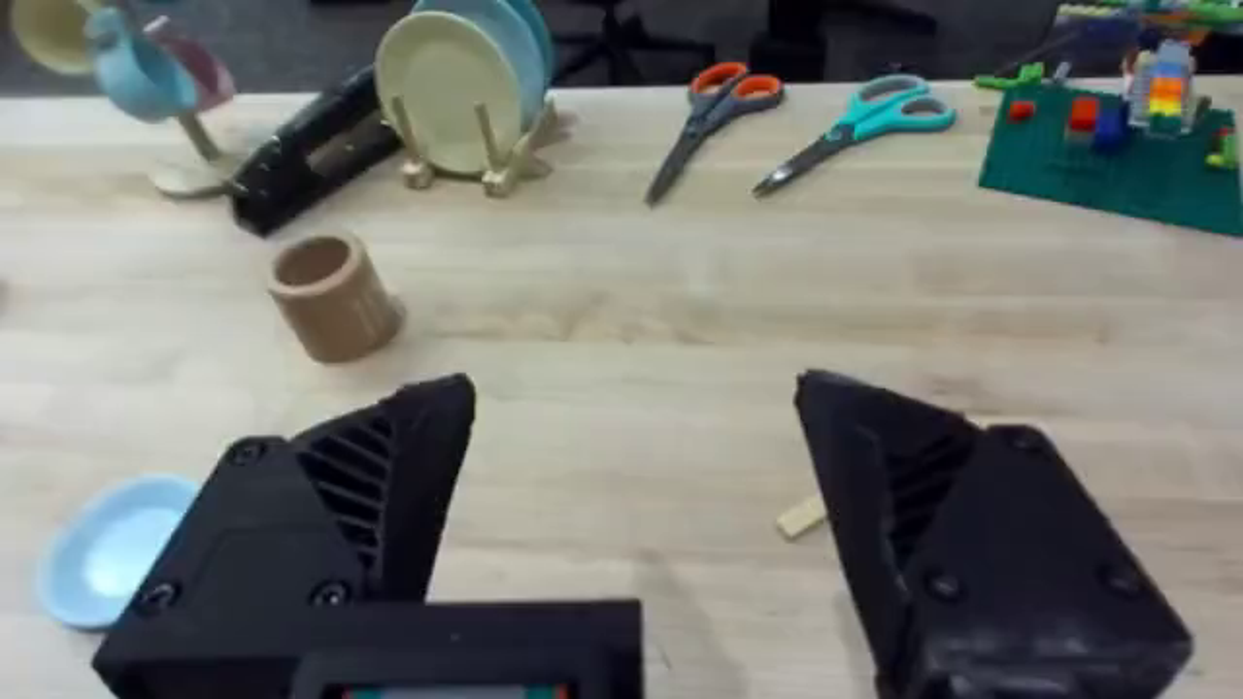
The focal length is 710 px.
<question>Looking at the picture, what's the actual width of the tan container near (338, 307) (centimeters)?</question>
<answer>Around 5.7 centimeters across.</answer>
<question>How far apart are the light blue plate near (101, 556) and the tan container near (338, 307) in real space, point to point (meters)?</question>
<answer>I get 0.168 meters.</answer>
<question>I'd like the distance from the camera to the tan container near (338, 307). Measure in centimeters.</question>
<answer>40.6 centimeters from the camera.</answer>
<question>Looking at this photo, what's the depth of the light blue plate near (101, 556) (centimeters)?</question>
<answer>It's roughly 35.3 centimeters from the lens.</answer>
